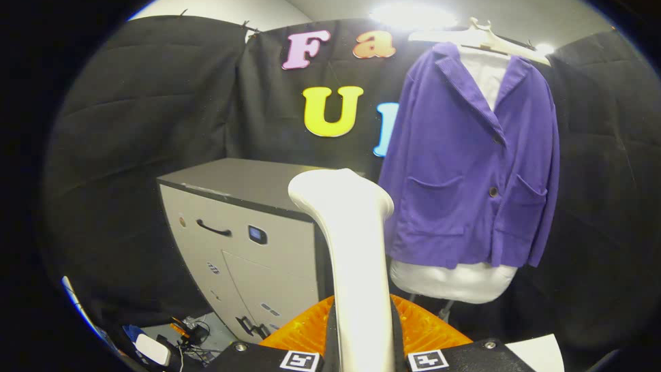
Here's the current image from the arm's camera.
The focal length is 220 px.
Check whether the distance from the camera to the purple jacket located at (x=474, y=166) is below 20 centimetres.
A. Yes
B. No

B. No

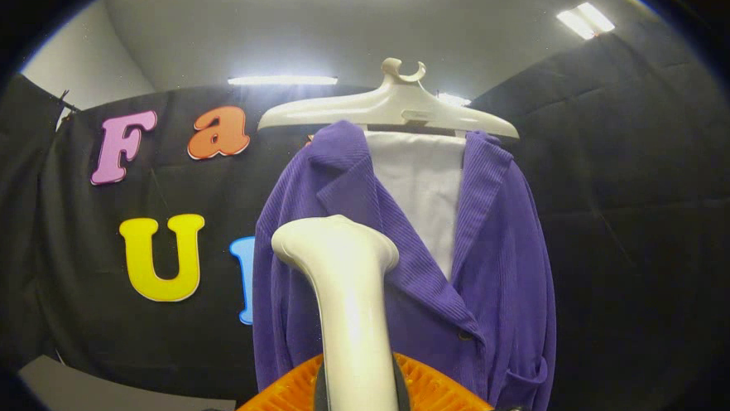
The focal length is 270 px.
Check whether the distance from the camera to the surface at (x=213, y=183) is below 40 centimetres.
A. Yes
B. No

B. No

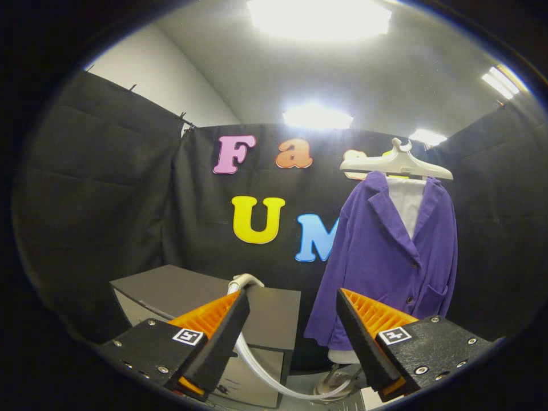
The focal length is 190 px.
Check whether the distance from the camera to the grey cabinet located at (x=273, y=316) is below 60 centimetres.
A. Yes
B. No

A. Yes

